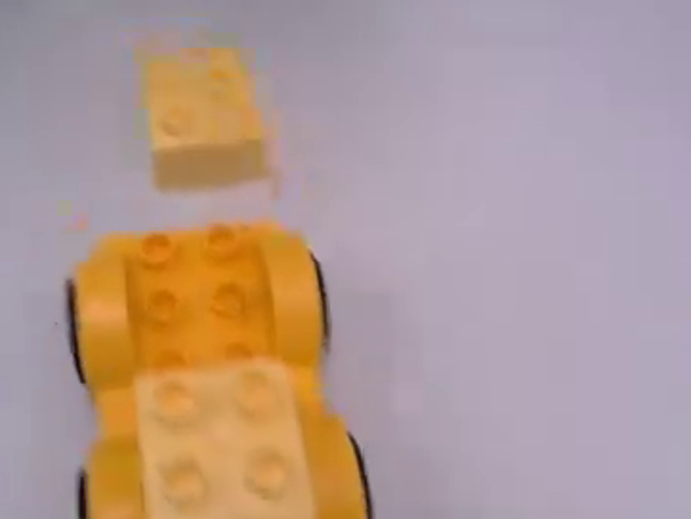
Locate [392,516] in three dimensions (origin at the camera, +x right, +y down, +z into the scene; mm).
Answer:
(11, 62, 179)

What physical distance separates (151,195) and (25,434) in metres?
0.08

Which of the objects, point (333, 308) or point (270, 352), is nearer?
point (270, 352)

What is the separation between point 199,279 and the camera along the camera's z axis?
0.18 metres

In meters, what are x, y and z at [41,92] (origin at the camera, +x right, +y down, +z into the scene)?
(-0.098, -0.054, 0.235)

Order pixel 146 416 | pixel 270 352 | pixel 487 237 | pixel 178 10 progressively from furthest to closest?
1. pixel 178 10
2. pixel 487 237
3. pixel 270 352
4. pixel 146 416

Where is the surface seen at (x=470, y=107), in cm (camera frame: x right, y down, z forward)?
(3.9, -4.9, 25.6)

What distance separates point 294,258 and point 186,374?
0.04 m

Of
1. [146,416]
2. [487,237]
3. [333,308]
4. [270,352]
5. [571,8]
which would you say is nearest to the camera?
[146,416]

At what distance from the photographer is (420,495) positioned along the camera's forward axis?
183 millimetres

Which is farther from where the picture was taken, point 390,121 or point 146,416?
point 390,121

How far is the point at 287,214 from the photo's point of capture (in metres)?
0.22

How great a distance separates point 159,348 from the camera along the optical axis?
16.8 centimetres

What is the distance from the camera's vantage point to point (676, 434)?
0.666 ft

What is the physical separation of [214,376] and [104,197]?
9.0 centimetres

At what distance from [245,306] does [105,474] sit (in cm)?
5.3

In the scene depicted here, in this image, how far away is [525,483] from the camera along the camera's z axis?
18.9cm

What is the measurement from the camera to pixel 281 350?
0.559ft

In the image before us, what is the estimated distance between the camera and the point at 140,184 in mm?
221

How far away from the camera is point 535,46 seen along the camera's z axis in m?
0.28

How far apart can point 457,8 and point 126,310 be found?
17.6 cm

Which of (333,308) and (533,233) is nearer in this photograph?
(333,308)

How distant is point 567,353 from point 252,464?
0.10 meters
